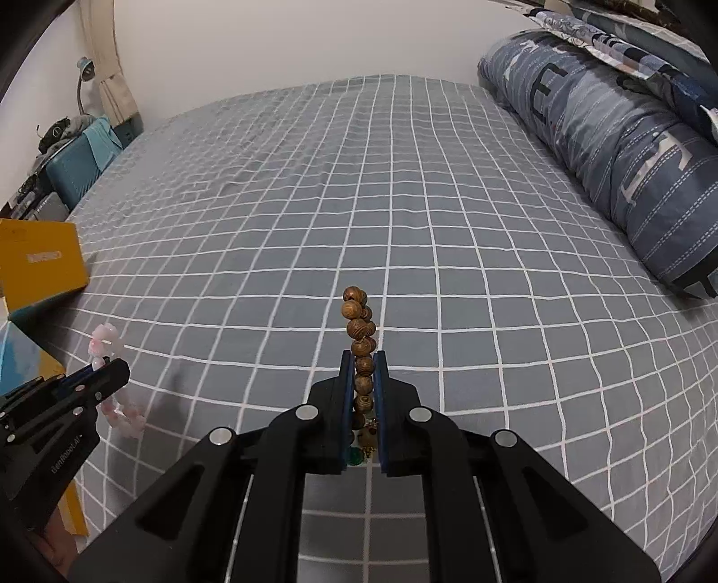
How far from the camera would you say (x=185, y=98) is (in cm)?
72.3

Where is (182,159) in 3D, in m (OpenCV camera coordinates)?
(-0.495, -0.355, 0.558)

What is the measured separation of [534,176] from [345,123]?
431 mm

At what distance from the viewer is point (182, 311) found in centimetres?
24.9

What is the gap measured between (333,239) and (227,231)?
155 mm

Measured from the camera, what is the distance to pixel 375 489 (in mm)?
147

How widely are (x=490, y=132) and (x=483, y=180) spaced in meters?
0.255

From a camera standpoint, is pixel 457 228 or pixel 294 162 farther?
pixel 294 162

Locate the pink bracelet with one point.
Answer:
[106,341]

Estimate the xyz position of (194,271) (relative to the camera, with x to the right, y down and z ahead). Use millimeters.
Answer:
(-211, -25, 290)

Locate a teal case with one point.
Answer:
(76, 171)

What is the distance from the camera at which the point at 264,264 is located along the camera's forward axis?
0.950ft

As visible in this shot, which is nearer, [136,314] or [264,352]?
[264,352]

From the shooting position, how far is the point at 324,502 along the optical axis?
141 millimetres

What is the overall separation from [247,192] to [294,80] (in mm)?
658

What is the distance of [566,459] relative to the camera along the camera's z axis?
0.453ft

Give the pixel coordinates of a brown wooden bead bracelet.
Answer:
(359, 323)

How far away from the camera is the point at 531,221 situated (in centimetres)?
32.5

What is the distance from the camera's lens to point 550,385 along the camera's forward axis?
0.588 ft
